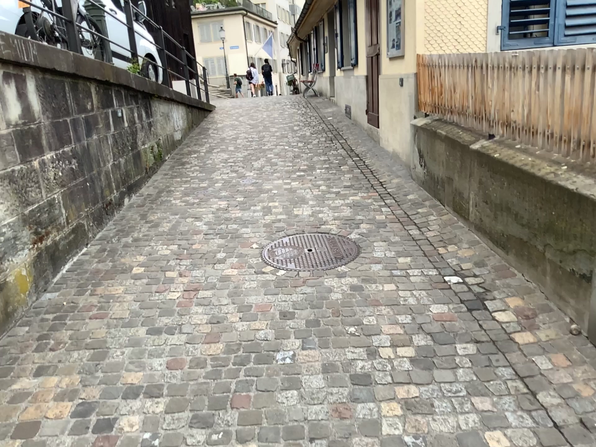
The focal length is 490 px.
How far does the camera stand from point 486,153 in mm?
3412

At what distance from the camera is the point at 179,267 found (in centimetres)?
357

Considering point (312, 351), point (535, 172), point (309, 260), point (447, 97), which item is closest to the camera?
point (312, 351)

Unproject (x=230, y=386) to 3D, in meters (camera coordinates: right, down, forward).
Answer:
(-0.28, 0.74, 2.24)

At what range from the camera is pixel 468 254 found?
3490 millimetres

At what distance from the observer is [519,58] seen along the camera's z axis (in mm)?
3000

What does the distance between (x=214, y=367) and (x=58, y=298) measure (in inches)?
56.0

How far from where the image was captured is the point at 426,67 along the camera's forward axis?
4.62 metres

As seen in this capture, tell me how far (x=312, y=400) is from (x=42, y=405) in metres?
1.19

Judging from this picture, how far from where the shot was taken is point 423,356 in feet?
7.84

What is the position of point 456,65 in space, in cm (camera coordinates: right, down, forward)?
(130, -126, 394)

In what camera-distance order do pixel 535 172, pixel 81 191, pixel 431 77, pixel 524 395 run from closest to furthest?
pixel 524 395, pixel 535 172, pixel 81 191, pixel 431 77

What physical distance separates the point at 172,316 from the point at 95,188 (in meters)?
1.79

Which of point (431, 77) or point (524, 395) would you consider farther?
point (431, 77)

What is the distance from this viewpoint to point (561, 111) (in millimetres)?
2637

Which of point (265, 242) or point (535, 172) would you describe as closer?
point (535, 172)

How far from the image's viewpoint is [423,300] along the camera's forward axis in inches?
115

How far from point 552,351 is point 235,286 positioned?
6.06 ft

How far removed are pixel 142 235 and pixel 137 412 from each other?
2.38 m

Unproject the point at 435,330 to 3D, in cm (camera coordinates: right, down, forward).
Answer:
(75, 56, 260)

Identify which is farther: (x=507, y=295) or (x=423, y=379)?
(x=507, y=295)

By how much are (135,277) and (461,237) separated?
2.42 meters

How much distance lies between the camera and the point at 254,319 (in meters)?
2.82
